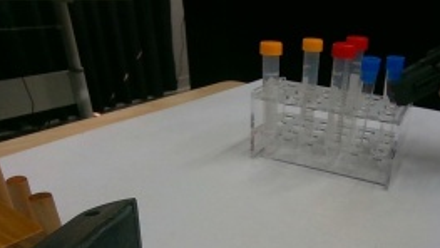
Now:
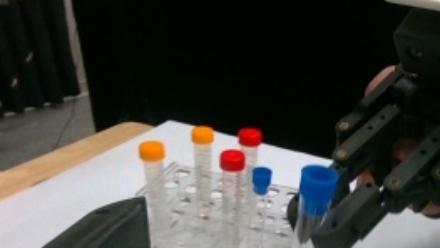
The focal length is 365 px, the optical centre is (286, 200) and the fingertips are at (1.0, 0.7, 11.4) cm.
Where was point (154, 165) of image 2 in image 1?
[272, 60]
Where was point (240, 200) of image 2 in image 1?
[347, 87]
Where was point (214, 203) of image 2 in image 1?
[322, 96]
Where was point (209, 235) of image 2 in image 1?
[316, 130]
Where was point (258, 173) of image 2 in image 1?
[368, 59]
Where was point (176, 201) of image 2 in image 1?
[286, 100]
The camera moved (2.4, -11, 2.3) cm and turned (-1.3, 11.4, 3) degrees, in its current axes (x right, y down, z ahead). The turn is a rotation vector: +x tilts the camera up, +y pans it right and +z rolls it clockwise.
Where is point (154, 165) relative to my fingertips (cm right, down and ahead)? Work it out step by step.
Same point in image 1: (272, 60)
Lens distortion: small
With the camera's turn undone = (272, 60) rotated by (1.3, -11.4, -3) degrees = (189, 49)
Shift in y = 49 - 165 = -116 px
Pixels from centre = 49 - 200 = -151 px
Depth = (focal length * move down - pixels from centre * move ahead) / shift = (365 * (-11) - (-151) * 2.3) / (-116) = (-4015 - (-347.3)) / (-116) = -3667.7 / (-116) = 31.6 cm
Right of the camera = (x - centre x) * depth / focal length = (154 - 286) * 31.6 / 365 = -11.4 cm
Down from the camera = (y - centre y) * depth / focal length = (165 - 200) * 31.6 / 365 = -3.0 cm
Offset = (right, down, depth) - fingertips = (-11.4, -3.0, 31.6) - (1.0, 0.7, 11.4) = (-12.4, -3.7, 20.2) cm
Would closing now pinch that exact spot? no
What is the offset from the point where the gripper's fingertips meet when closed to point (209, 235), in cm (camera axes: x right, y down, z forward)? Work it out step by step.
Same point in image 1: (316, 130)
Lens distortion: small
With the camera's turn undone = (316, 130) rotated by (1.3, -11.4, -3) degrees = (239, 121)
Shift in y = 121 - 235 = -114 px
Pixels from centre = 121 - 200 = -79 px
Depth = (focal length * move down - pixels from centre * move ahead) / shift = (365 * (-11) - (-79) * 2.3) / (-114) = (-4015 - (-181.7)) / (-114) = -3833.3 / (-114) = 33.6 cm
Right of the camera = (x - centre x) * depth / focal length = (209 - 286) * 33.6 / 365 = -7.1 cm
Down from the camera = (y - centre y) * depth / focal length = (235 - 200) * 33.6 / 365 = 3.2 cm
Offset = (right, down, depth) - fingertips = (-7.1, 3.2, 33.6) - (1.0, 0.7, 11.4) = (-8.1, 2.5, 22.2) cm
Would closing now pinch that exact spot? no
